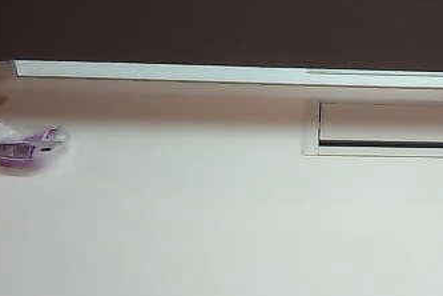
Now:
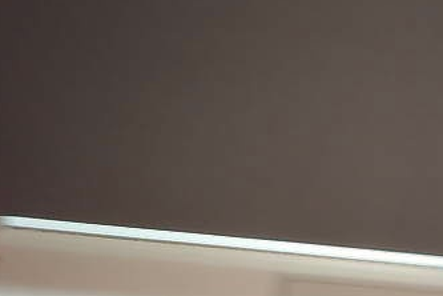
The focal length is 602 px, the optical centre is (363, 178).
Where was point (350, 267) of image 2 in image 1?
[383, 91]
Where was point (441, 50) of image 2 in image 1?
out of view
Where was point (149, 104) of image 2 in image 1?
out of view
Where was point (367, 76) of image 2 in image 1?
out of view
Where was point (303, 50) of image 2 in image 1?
out of view
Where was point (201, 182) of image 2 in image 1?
out of view
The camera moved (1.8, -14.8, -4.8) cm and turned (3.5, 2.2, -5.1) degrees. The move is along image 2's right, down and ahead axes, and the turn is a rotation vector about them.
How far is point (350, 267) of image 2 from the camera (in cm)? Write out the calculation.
Same point in image 1: (383, 91)
Lens distortion: small
Corrected for the turn = (383, 91) rotated by (-3.5, -2.2, 5.1) degrees = (366, 129)
Parallax in y = 129 - 267 = -138 px
Pixels from centre = 129 - 178 = -49 px
Depth = (focal length * move down - pixels from centre * move ahead) / parallax = (602 * (-14.8) - (-49) * (-4.8)) / (-138) = (-8909.6 - 235.2) / (-138) = -9144.8 / (-138) = 66.3 cm
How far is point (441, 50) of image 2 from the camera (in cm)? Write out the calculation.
Same point in image 1: out of view, so can't triangulate
Estimated depth ~ 54.3 cm
